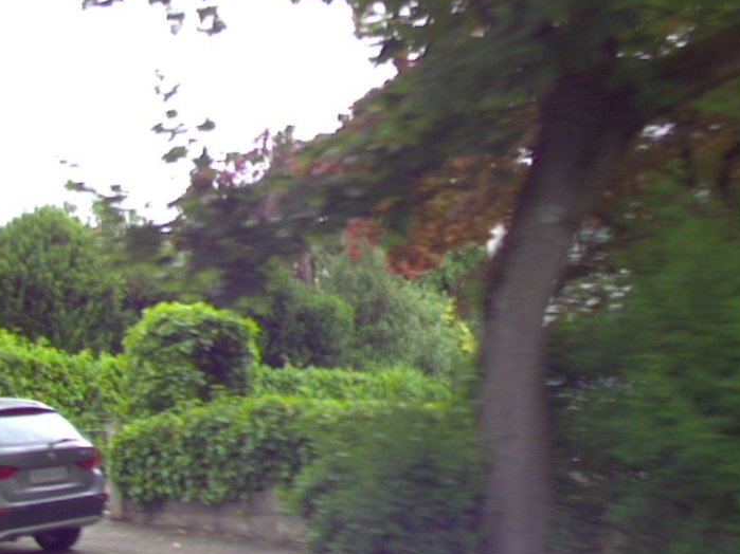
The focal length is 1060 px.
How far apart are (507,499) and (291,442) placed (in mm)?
4956

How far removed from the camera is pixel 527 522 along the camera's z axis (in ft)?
20.3

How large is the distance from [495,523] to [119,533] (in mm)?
6285

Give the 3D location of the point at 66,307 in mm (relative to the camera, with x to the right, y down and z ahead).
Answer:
(-5617, 523, 18949)

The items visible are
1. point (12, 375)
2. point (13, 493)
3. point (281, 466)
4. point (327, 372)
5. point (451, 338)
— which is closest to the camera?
point (13, 493)

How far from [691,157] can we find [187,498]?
26.3 feet

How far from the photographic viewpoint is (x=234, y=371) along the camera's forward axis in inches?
529

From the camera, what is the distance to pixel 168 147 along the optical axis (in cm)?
683

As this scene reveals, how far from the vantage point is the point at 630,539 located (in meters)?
6.48

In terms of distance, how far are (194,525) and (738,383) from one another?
7657 mm

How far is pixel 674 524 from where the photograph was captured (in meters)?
6.24

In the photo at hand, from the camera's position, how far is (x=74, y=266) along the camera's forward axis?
63.4 feet

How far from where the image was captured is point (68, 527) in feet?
30.5

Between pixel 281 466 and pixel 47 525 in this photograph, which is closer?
pixel 47 525

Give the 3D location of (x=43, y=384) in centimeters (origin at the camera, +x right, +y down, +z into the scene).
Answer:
(-569, 180, 1776)

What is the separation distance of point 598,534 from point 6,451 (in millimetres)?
5215

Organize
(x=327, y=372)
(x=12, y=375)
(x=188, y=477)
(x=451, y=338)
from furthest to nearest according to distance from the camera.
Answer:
(x=451, y=338) → (x=327, y=372) → (x=12, y=375) → (x=188, y=477)

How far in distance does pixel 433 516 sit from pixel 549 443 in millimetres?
807

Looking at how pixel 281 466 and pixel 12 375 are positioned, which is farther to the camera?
pixel 12 375

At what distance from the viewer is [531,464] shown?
20.3 ft

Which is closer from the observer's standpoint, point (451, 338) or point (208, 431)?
point (208, 431)

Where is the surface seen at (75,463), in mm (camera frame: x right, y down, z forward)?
(-2761, 1694, 9559)

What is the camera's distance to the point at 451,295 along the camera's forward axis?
9.88 meters
